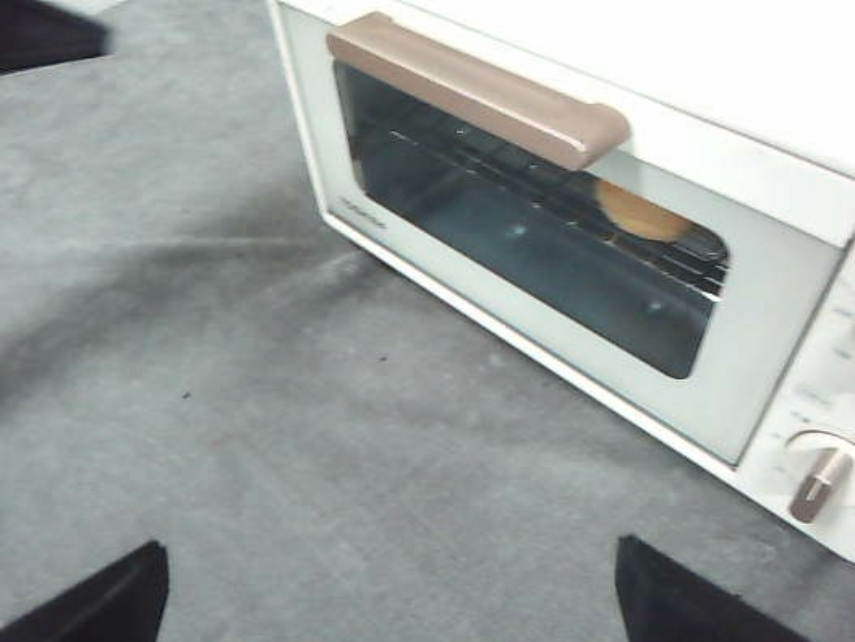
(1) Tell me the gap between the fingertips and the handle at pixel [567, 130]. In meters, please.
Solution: ~0.18 m
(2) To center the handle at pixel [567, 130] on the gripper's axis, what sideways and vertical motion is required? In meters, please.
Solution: right: 0.06 m, then up: 0.06 m
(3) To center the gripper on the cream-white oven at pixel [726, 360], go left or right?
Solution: right
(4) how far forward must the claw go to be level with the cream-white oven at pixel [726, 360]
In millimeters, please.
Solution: ~180 mm
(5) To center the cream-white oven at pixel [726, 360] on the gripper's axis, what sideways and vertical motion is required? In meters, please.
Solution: right: 0.14 m, then down: 0.03 m
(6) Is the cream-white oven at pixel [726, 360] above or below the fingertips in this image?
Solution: above
